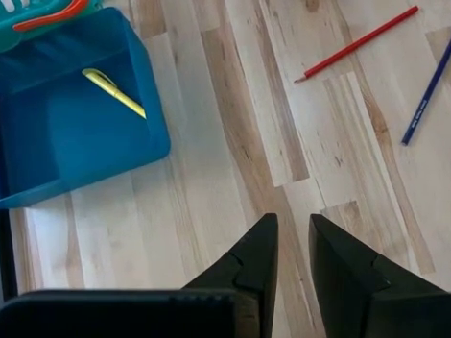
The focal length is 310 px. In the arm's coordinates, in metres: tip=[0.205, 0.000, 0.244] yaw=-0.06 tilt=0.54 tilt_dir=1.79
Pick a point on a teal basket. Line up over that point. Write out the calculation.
Teal basket: at (2, 23)
Spot straight below the gripper: (315, 228)
Error right in the image ≈ -0.336 m
Error up in the image ≈ 0.223 m
Image right, in the arm's axes = (cos(yaw), sin(yaw)) = (cos(-0.06), sin(-0.06)) = (0.998, -0.060)
Image up, in the arm's axes = (-sin(yaw), cos(yaw)) = (0.060, 0.998)
Move = error right × image right + error up × image up = -0.336 × (0.998, -0.060) + 0.223 × (0.060, 0.998) = (-0.322, 0.243) m
Goal = tip + move = (0.205, 0.000) + (-0.322, 0.243) = (-0.117, 0.243) m
Length of the move = √((-0.322)² + 0.243²) = 0.403 m
Lined up before the move (within 0.02 m)? 0.403 ≥ 0.02, so no
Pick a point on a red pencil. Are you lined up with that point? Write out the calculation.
Red pencil: at (351, 48)
Spot straight below the gripper: (315, 228)
Error right in the image ≈ 0.051 m
Error up in the image ≈ 0.223 m
Image right, in the arm's axes = (cos(yaw), sin(yaw)) = (cos(-0.06), sin(-0.06)) = (0.998, -0.060)
Image up, in the arm's axes = (-sin(yaw), cos(yaw)) = (0.060, 0.998)
Move = error right × image right + error up × image up = 0.051 × (0.998, -0.060) + 0.223 × (0.060, 0.998) = (0.064, 0.219) m
Goal = tip + move = (0.205, 0.000) + (0.064, 0.219) = (0.269, 0.219) m
Length of the move = √(0.064² + 0.219²) = 0.228 m
Lined up (within 0.02 m)? 0.228 ≥ 0.02, so no
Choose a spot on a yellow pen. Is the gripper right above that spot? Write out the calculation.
Yellow pen: at (96, 76)
Spot straight below the gripper: (315, 228)
Error right in the image ≈ -0.291 m
Error up in the image ≈ 0.204 m
Image right, in the arm's axes = (cos(yaw), sin(yaw)) = (cos(-0.06), sin(-0.06)) = (0.998, -0.060)
Image up, in the arm's axes = (-sin(yaw), cos(yaw)) = (0.060, 0.998)
Move = error right × image right + error up × image up = -0.291 × (0.998, -0.060) + 0.204 × (0.060, 0.998) = (-0.278, 0.221) m
Goal = tip + move = (0.205, 0.000) + (-0.278, 0.221) = (-0.073, 0.221) m
Length of the move = √((-0.278)² + 0.221²) = 0.355 m
Lined up (within 0.02 m)? 0.355 ≥ 0.02, so no
